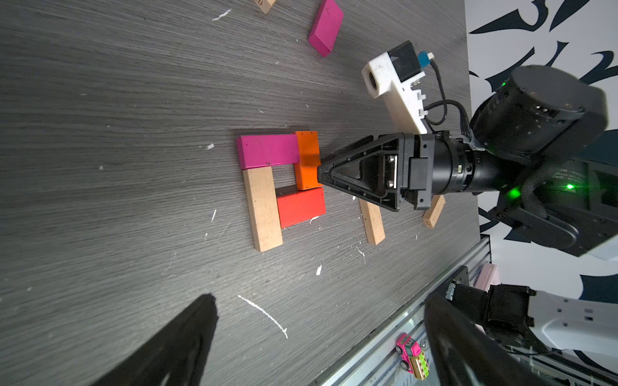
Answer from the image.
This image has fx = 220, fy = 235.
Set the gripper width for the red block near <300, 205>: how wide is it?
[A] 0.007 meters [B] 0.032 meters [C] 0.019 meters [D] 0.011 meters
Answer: [B]
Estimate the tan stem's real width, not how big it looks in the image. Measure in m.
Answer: 0.027 meters
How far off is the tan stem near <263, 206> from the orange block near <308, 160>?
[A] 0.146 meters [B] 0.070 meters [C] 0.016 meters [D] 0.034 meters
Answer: [B]
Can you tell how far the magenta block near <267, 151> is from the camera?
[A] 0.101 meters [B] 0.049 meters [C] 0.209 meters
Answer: [C]
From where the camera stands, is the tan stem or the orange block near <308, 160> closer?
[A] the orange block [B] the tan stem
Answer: [B]
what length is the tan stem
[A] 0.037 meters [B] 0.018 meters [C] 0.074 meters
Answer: [C]
